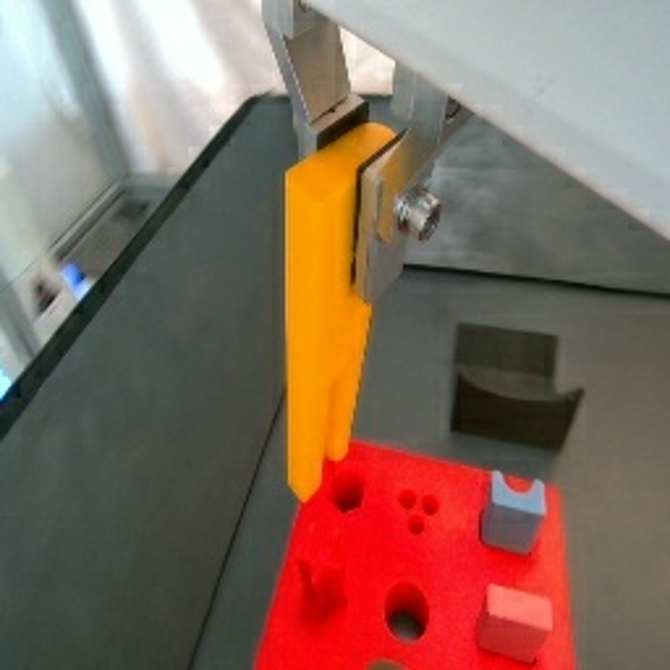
Input: Which one is farther, camera-wise: the spot at (210, 495) or the spot at (147, 35)?
Output: the spot at (147, 35)
Input: Of the two, the spot at (660, 315) and the spot at (56, 535), which is closest to the camera?
Output: the spot at (56, 535)
Input: Can you tell how far the spot at (338, 488) is from the camera? (Unit: centimetres)
Output: 41.3 centimetres
Input: How much more depth does the spot at (158, 399) have than the spot at (56, 485)? (Unit: centimetres)
Output: 7.9 centimetres
Input: Find the distance between the spot at (56, 485) and the spot at (210, 495). (Unit: centimetres)
Output: 13.9 centimetres
Input: Distance from the spot at (660, 315) to the spot at (158, 399)? (Unit: centimetres)
Output: 63.5 centimetres
